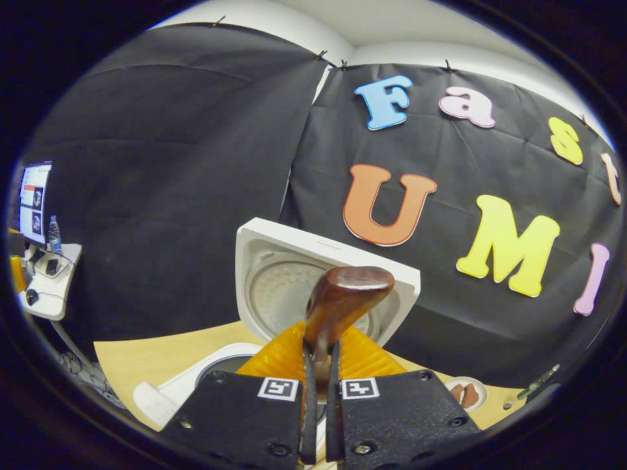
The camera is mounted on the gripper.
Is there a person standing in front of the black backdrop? No, nobody is there.
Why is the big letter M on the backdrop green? The letter M is actually yellow, not green.
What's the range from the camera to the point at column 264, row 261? The point at column 264, row 261 sits about 245 mm away.
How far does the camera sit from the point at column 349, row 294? Looks like 77 mm.
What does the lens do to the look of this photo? It gives a wide, curved fisheye view with dark edges around the picture.
